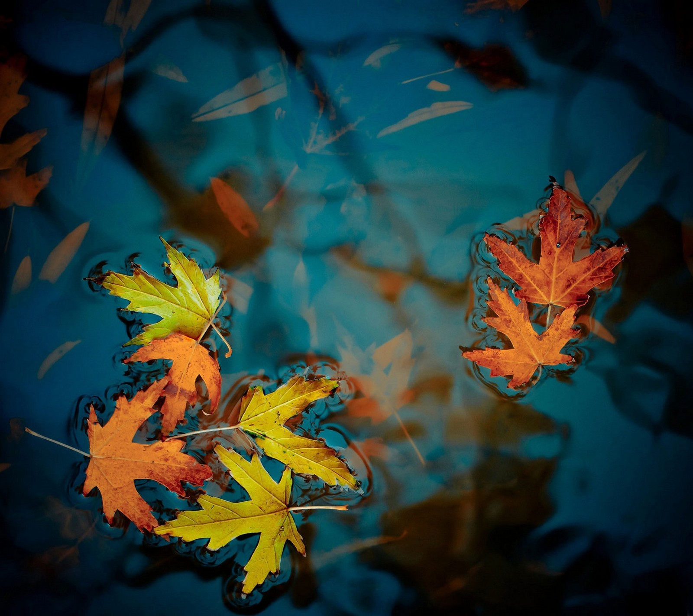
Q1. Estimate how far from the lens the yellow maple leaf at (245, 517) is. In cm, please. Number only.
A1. 26.2

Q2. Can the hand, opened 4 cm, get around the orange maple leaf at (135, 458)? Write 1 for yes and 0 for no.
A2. 0

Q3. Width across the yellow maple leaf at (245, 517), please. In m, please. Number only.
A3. 0.079

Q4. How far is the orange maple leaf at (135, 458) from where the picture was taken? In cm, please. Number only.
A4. 26.0

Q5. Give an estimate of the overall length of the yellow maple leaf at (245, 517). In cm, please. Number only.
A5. 11.0

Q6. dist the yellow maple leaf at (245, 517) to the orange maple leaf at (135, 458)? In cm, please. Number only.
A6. 7.2

